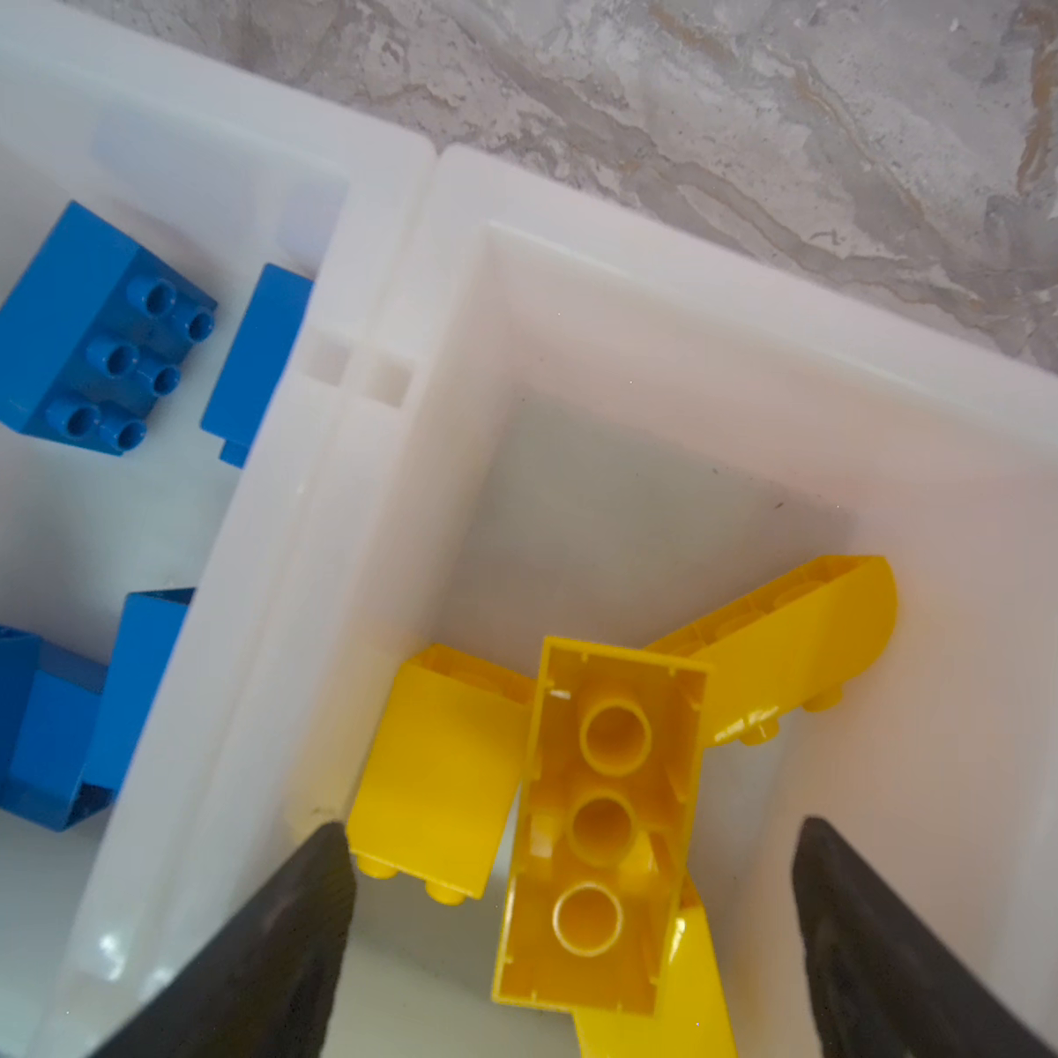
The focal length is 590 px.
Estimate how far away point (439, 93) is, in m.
0.173
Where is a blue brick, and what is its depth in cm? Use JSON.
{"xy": [101, 321], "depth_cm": 13.5}
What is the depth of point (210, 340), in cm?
16.5
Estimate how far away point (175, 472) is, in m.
0.163
